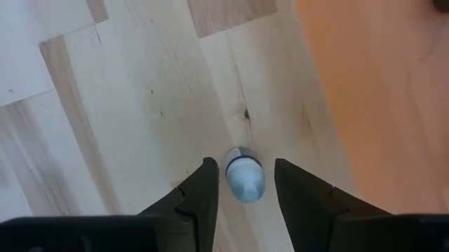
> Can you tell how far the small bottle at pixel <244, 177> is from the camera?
Maybe 10.6 cm.
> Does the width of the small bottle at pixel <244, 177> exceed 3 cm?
No.
